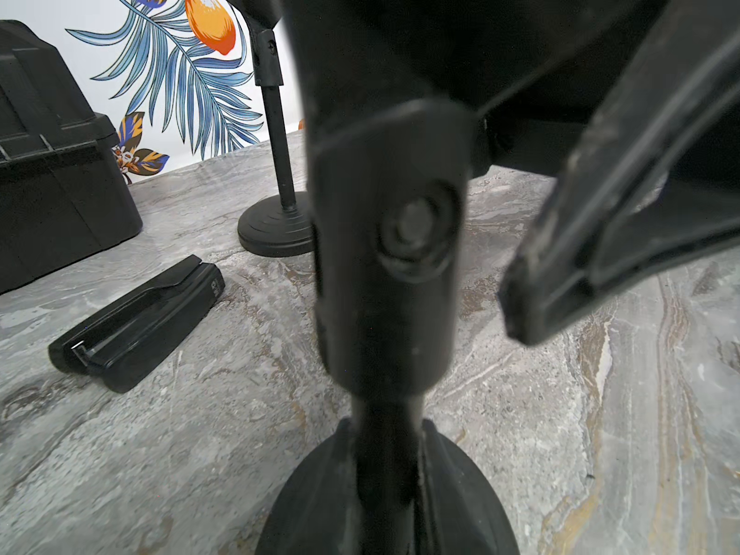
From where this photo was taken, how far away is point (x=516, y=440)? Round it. 7 inches
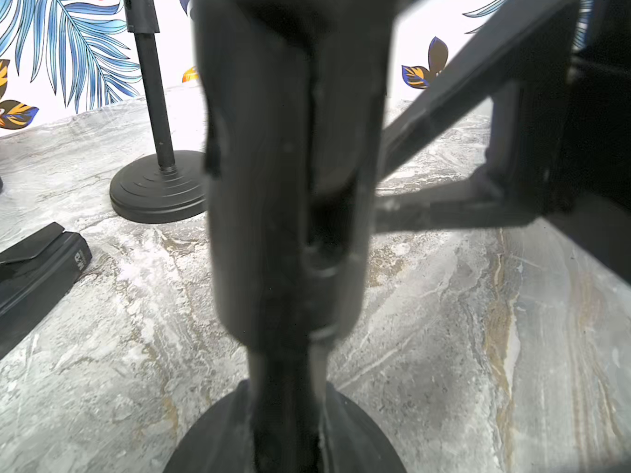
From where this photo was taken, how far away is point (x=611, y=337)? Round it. 8 inches
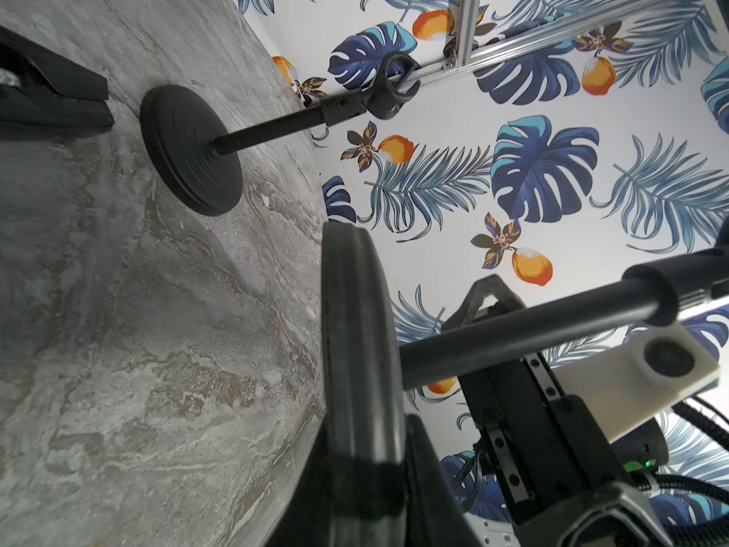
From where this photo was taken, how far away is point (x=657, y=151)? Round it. 24 inches
